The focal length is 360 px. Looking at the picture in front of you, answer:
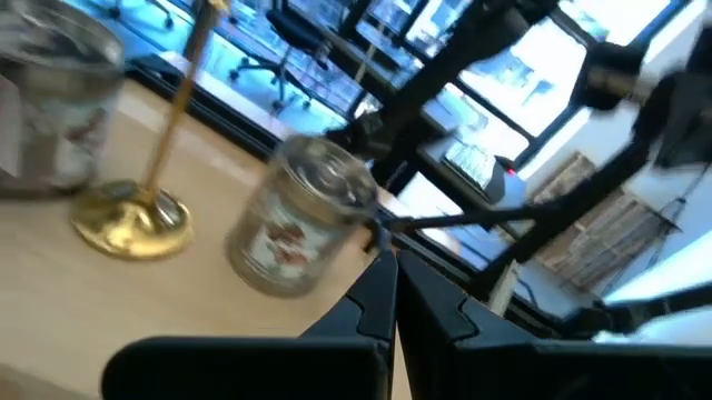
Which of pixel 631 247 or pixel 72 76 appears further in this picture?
pixel 631 247

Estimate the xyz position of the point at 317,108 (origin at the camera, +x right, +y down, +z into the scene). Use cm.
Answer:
(-36.9, -85.1, 319.8)

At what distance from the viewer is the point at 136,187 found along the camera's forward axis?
228 mm

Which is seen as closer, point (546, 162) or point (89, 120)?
point (89, 120)

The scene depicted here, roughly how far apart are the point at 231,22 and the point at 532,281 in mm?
3413

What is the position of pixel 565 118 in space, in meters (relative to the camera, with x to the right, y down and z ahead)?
(1.882, -0.782, 3.258)

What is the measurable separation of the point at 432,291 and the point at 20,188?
0.232 metres

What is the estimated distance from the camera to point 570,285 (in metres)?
3.752

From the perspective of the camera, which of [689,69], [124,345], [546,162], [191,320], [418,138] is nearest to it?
[124,345]

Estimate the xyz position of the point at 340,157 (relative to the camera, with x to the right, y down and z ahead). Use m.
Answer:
(-0.013, -0.034, 0.260)

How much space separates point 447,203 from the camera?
1.041 meters

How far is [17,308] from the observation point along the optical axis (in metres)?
0.166

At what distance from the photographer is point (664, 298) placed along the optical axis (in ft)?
2.112

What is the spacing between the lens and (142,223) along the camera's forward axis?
0.223 m

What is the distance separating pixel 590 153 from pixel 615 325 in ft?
9.739

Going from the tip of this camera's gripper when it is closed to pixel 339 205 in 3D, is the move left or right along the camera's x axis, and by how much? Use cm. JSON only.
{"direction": "left", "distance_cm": 2.2}

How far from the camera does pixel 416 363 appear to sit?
0.254 ft

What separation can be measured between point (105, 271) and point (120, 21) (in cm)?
292.6

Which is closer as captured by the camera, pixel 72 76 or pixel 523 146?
pixel 72 76

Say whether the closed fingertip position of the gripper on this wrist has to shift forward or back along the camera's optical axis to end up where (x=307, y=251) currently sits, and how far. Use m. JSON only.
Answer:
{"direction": "forward", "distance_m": 0.123}

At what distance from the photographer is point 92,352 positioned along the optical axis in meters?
0.170

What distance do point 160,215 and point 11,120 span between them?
92 millimetres

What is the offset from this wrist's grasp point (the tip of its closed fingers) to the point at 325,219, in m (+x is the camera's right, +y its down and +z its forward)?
(-0.030, -0.010, 0.109)

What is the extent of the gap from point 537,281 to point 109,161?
12.106 ft

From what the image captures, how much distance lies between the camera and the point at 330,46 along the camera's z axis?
1.043 metres

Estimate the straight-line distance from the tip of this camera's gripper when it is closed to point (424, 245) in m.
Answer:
0.628

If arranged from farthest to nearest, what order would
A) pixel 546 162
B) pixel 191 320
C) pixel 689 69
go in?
pixel 546 162 → pixel 689 69 → pixel 191 320
